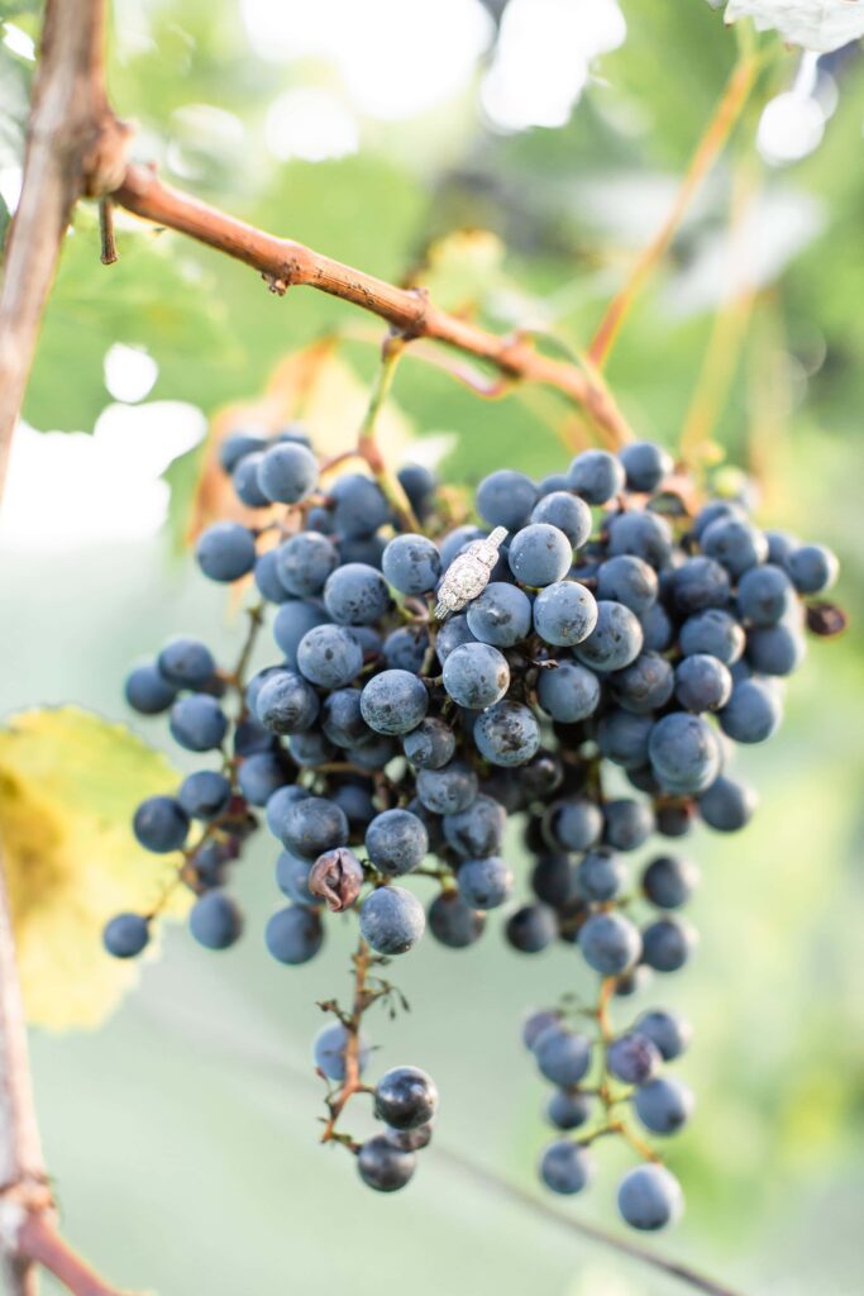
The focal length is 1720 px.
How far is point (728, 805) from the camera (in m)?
0.38
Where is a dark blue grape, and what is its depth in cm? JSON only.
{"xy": [685, 752], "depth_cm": 34.8}
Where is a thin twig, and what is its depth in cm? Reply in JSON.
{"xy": [366, 294], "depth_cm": 32.2}
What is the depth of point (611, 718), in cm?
35.9
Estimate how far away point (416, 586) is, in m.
0.33
